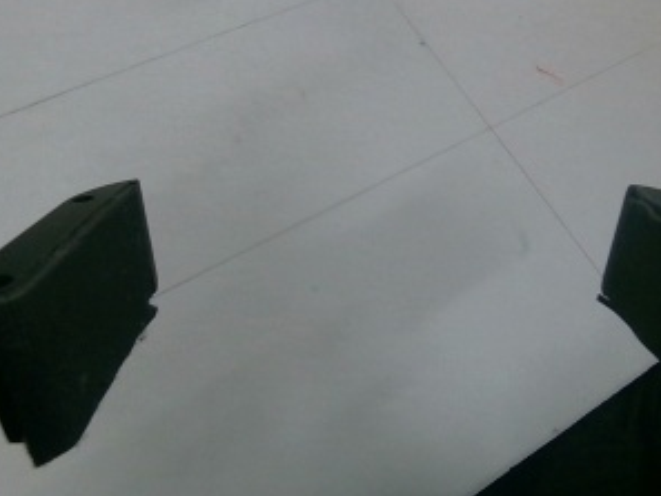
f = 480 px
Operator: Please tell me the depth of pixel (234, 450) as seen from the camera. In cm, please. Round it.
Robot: 15
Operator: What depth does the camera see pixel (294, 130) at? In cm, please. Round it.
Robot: 19
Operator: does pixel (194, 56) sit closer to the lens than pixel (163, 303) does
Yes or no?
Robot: No.
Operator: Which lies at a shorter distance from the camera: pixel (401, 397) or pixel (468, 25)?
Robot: pixel (401, 397)
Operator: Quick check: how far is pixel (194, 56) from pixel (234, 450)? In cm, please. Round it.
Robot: 15
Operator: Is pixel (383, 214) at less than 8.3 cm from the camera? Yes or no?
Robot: No.
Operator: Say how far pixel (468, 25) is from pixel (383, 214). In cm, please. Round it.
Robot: 10
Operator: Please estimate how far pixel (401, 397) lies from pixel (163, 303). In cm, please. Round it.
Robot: 8
